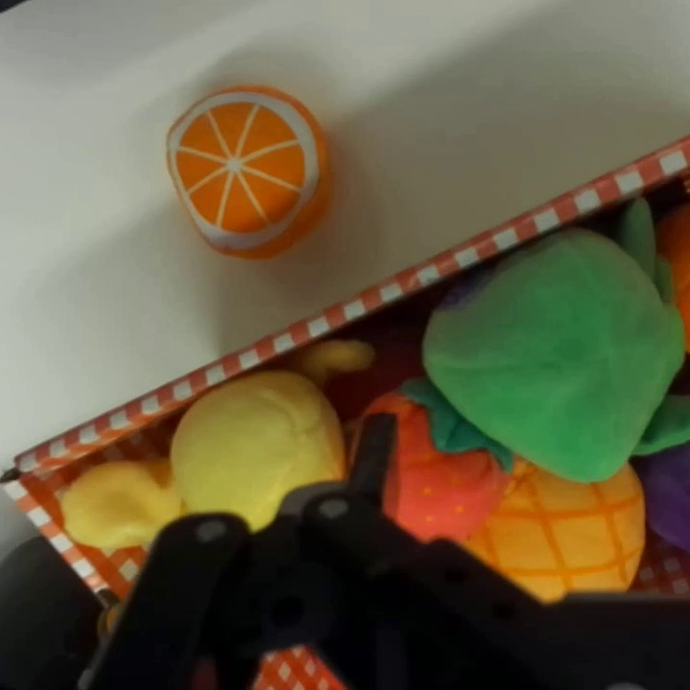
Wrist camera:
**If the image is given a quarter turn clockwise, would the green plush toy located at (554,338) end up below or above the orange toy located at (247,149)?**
below

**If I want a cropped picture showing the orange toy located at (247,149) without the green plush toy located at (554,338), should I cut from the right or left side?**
right

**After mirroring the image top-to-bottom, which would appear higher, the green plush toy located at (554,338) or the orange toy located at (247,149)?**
the green plush toy

